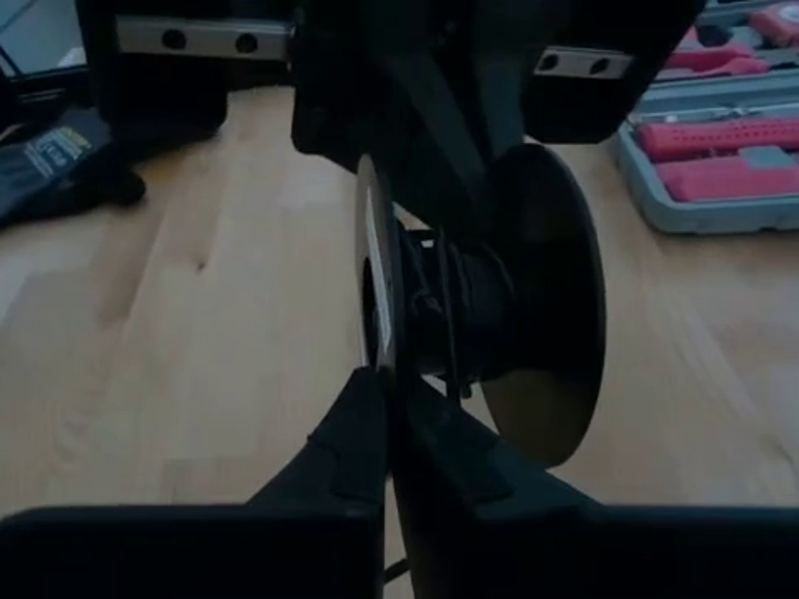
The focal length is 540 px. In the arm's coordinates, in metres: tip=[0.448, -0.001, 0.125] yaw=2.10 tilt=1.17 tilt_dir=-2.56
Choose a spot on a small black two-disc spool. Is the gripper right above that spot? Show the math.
Small black two-disc spool: at (485, 306)
Going straight down, the gripper lands at: (388, 392)
Error right in the image ≈ 0.023 m
Error up in the image ≈ 0.017 m
Image right, in the arm's axes = (cos(yaw), sin(yaw)) = (cos(2.10), sin(2.10)) = (-0.505, 0.863)
Image up, in the arm's axes = (-sin(yaw), cos(yaw)) = (-0.863, -0.505)
Move = error right × image right + error up × image up = 0.023 × (-0.505, 0.863) + 0.017 × (-0.863, -0.505) = (-0.026, 0.011) m
New position = tip + move = (0.448, -0.001) + (-0.026, 0.011) = (0.422, 0.010) m
Distance to move = √((-0.026)² + 0.011²) = 0.028 m
Lined up (within 0.02 m)? 0.028 ≥ 0.02, so no
